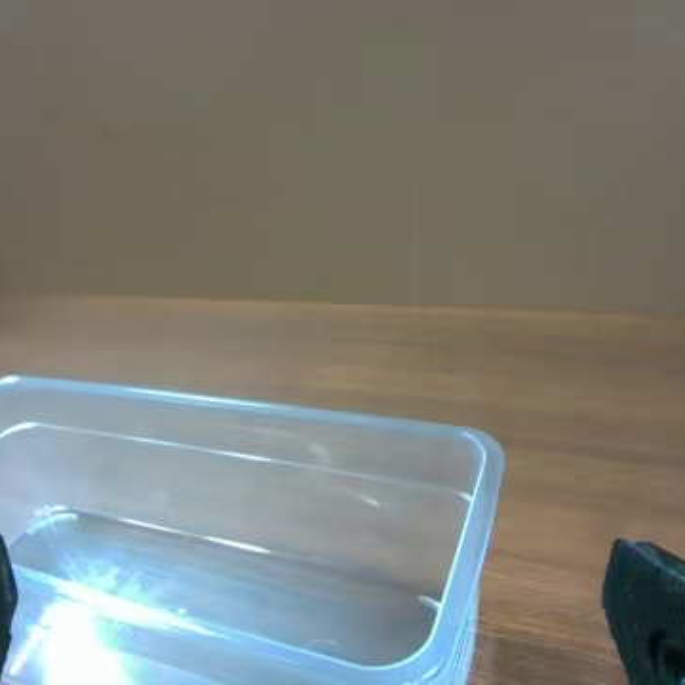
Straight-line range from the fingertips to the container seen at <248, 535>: 286 millimetres.
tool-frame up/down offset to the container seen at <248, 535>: Down: 186 millimetres.
